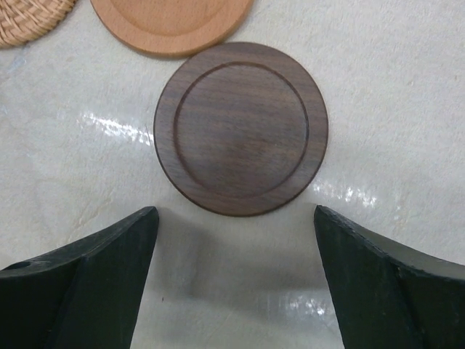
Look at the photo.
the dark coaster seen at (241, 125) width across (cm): 8.9
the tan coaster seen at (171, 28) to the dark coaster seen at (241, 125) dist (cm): 6.2
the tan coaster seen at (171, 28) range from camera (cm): 14.7
